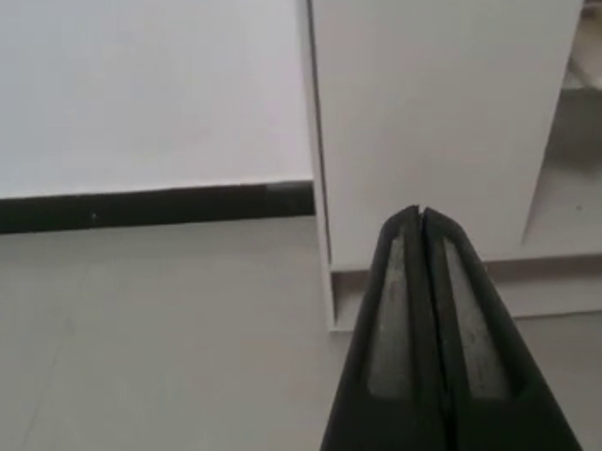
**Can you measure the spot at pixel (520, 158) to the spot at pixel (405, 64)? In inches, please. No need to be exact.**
About 6 inches

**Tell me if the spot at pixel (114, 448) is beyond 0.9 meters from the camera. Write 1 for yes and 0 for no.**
0

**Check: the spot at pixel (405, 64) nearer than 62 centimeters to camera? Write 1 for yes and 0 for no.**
1

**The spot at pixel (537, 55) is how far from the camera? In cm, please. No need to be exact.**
About 45 centimeters

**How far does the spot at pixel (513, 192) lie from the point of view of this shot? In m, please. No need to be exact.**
About 0.55 meters

